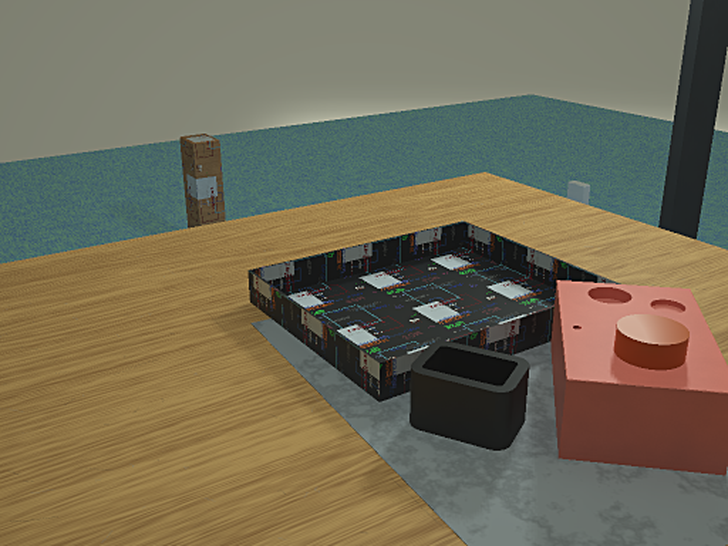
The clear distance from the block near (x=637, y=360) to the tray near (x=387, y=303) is 0.5 centimeters.
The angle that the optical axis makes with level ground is 22 deg.
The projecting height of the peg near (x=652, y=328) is 1.9 centimeters.
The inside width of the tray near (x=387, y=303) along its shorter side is 22.3 centimeters.
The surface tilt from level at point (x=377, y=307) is 0 deg.
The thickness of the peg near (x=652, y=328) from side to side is 4.8 centimeters.
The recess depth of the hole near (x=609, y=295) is 1.0 centimeters.
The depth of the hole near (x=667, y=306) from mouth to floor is 0.5 centimeters.
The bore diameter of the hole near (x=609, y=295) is 3.4 centimeters.
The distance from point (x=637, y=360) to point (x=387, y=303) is 29.4 centimeters.
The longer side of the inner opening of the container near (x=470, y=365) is 6.1 centimeters.
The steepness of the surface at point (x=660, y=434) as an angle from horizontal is 90 deg.
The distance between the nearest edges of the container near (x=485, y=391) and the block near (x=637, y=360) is 2.2 centimeters.
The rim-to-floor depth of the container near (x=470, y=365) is 3.9 centimeters.
